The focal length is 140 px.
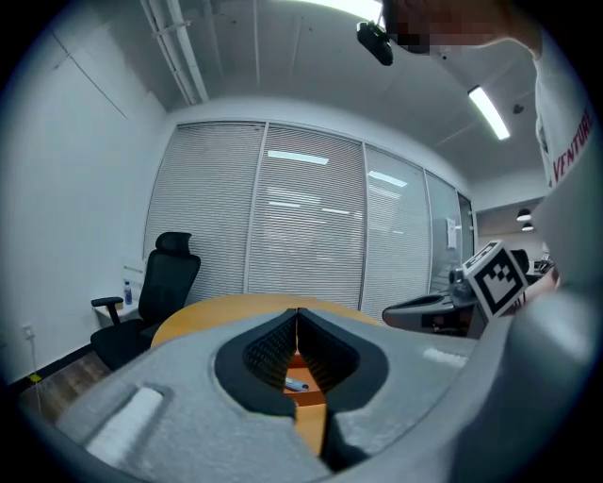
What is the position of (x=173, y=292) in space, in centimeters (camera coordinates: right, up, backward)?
(-87.5, -37.2, -76.2)

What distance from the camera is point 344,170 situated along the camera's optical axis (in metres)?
1.380

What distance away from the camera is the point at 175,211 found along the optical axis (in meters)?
1.071

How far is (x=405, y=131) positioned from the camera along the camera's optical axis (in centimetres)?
164.8

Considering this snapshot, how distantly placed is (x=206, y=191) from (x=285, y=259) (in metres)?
0.953

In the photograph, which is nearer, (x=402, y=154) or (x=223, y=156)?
(x=223, y=156)

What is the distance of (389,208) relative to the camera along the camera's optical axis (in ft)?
4.744

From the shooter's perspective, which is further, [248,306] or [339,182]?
[339,182]

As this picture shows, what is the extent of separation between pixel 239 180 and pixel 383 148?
1.769m

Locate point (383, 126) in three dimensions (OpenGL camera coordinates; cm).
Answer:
(121.6, 163.4, -156.7)

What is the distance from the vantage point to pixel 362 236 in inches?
53.55

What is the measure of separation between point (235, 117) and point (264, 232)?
52.74 inches

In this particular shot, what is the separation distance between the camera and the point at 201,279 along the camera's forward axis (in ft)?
3.541

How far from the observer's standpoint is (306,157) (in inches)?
51.86

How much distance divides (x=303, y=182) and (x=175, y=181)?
50.31 inches

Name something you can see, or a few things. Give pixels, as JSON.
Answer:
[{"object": "knife", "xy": [296, 385]}]

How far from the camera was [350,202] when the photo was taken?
1364mm
